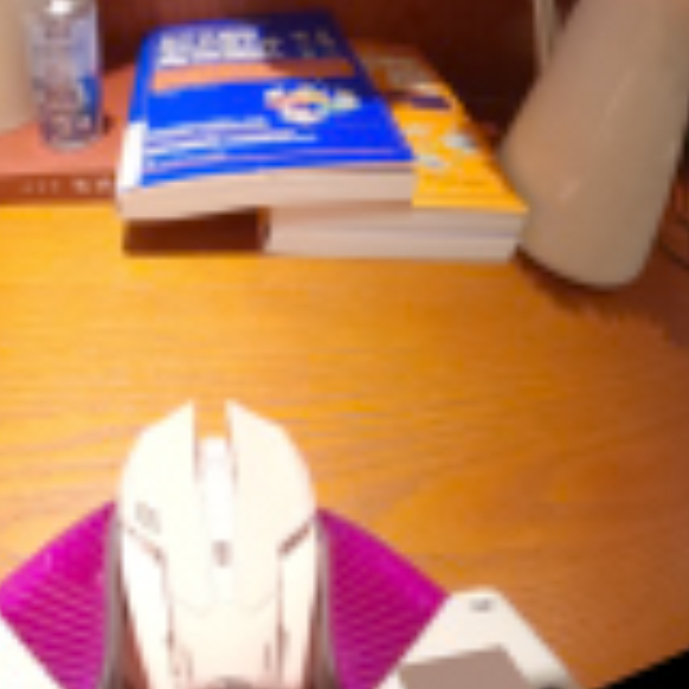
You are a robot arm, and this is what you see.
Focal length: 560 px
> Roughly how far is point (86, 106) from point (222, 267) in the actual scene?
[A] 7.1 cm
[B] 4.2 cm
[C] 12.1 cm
C
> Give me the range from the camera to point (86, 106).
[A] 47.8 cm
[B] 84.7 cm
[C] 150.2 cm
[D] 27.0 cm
D
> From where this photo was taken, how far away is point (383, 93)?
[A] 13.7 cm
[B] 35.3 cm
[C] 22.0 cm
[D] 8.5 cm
B
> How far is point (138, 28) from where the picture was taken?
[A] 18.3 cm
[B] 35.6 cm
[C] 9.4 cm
B
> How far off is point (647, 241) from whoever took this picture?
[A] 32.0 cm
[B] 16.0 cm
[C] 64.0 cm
A
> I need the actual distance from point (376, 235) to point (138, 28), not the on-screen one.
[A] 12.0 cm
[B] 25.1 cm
B
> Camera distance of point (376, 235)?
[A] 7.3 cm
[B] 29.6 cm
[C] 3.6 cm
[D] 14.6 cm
B
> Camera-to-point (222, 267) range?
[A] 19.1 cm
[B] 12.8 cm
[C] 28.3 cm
C
